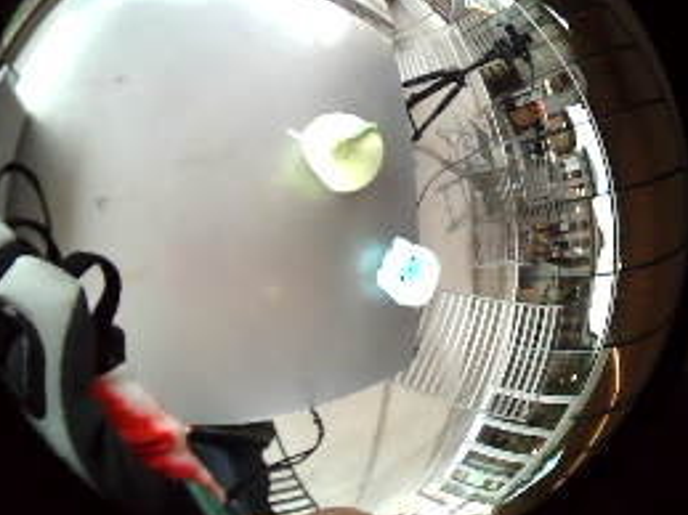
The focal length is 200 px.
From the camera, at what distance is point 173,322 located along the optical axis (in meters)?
0.213

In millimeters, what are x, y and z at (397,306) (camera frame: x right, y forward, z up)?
(119, 445, -111)

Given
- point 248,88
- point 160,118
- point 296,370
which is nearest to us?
point 160,118

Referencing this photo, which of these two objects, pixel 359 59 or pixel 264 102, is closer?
pixel 264 102

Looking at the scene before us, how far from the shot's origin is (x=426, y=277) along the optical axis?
0.374 m

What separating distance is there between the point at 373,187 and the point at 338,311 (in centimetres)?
24.7

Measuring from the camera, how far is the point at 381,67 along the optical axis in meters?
0.369

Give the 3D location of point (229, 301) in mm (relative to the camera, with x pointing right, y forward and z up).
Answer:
(-160, 257, -67)

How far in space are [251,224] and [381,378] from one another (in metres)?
0.448

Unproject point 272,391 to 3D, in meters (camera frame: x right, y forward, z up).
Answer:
(-0.120, 0.310, -0.246)

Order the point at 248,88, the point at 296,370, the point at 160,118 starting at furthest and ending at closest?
the point at 296,370, the point at 248,88, the point at 160,118

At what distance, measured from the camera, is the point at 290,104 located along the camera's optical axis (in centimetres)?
26.7

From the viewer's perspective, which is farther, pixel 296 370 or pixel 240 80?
pixel 296 370

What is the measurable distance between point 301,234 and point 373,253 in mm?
151

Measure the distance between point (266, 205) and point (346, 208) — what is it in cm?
14.1

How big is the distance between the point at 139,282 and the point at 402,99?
65.8 cm

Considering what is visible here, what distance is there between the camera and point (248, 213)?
259 millimetres

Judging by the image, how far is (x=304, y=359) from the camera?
33.8 cm

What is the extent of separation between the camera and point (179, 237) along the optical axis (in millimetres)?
208

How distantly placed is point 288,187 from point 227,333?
0.790 feet

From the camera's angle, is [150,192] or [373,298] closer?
[150,192]

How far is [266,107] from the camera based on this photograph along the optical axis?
247 mm

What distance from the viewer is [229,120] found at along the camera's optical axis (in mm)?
220
